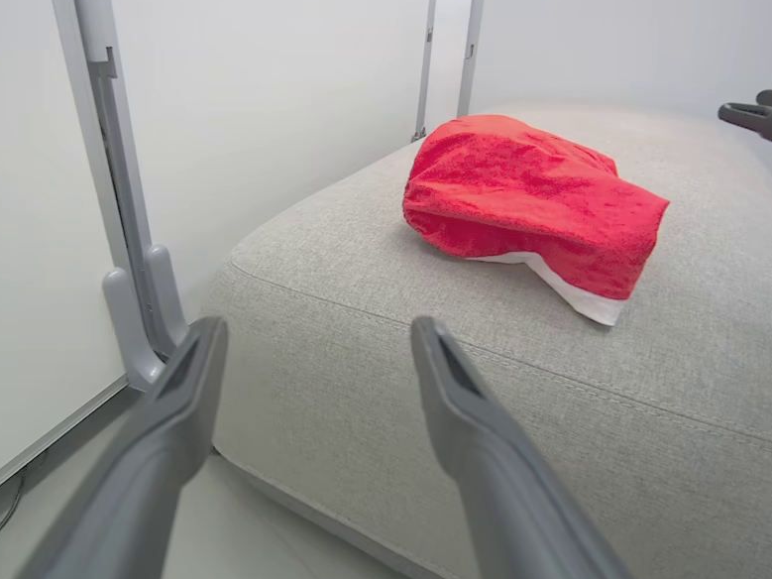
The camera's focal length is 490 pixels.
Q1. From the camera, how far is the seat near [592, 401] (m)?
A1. 0.299 m

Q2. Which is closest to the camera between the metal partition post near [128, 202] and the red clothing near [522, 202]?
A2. the red clothing

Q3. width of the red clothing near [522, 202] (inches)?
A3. 4.3 in

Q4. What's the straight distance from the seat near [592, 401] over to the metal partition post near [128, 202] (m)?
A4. 0.579 m

